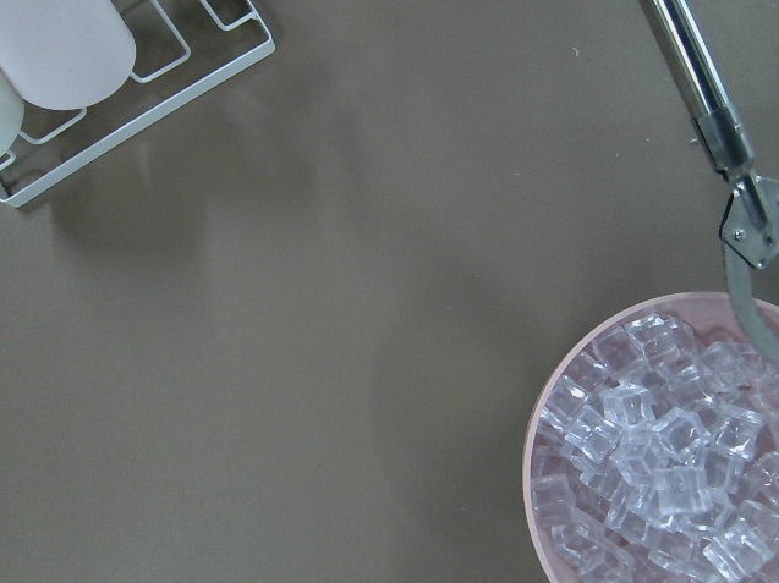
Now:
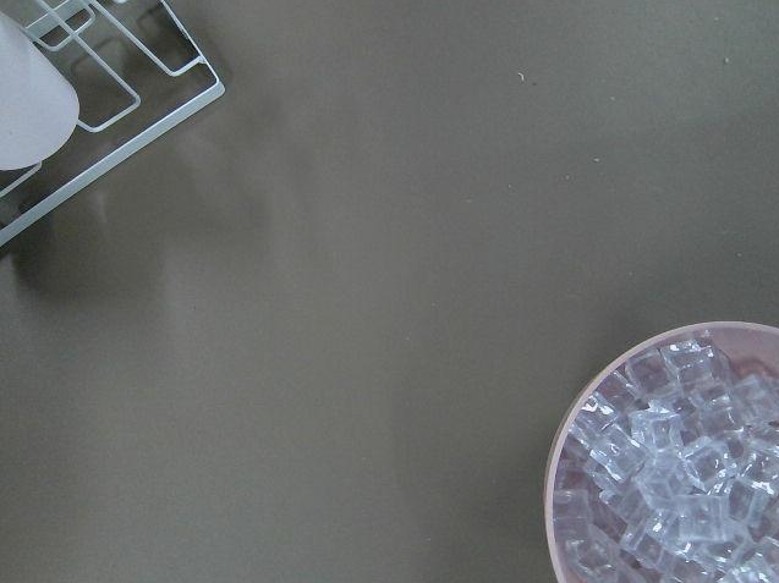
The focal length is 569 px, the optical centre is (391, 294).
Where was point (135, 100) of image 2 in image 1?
[185, 52]
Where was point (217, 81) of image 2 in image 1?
[268, 38]
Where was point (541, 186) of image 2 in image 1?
[591, 162]
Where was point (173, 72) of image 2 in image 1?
[225, 26]
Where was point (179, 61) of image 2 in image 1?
[230, 16]
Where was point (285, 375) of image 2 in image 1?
[325, 339]
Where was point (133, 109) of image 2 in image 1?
[183, 61]
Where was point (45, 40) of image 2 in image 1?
out of view
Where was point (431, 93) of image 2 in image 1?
[484, 63]
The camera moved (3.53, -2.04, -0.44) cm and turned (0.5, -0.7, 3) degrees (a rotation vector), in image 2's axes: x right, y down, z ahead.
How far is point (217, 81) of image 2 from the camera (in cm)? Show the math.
Same point in image 1: (268, 38)
Lens distortion: small
With the camera's turn undone = (268, 38) rotated by (-0.5, 0.7, -3) degrees = (263, 51)
Parallax in x = 263 - 217 = 46 px
Pixels from centre = 263 - 391 = -128 px
Depth = (focal length × move right - pixels from centre × move ahead) / parallax = (569 × 3.53 - (-128) × (-0.44)) / 46 = (2008.57 - 56.32) / 46 = 1952.25 / 46 = 42.4 cm
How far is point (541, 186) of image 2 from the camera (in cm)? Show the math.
Same point in image 1: (591, 162)
Lens distortion: small
With the camera's turn undone = (591, 162) rotated by (-0.5, 0.7, -3) degrees = (591, 156)
Parallax in x = 591 - 541 = 50 px
Pixels from centre = 591 - 391 = 200 px
Depth = (focal length × move right - pixels from centre × move ahead) / parallax = (569 × 3.53 - 200 × (-0.44)) / 50 = (2008.57 - (-88)) / 50 = 2096.57 / 50 = 41.9 cm
